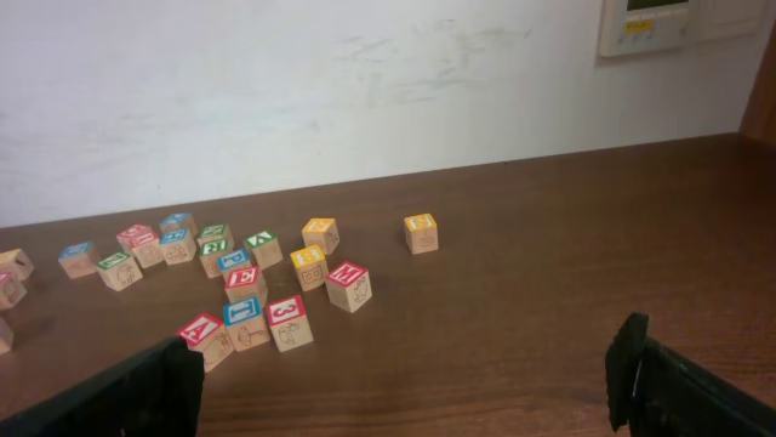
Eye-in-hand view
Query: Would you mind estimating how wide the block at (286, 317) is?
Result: Around 30 mm.
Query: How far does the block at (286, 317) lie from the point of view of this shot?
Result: Around 326 mm.
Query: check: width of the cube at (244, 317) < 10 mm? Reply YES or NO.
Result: NO.
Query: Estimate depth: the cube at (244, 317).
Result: Around 330 mm.
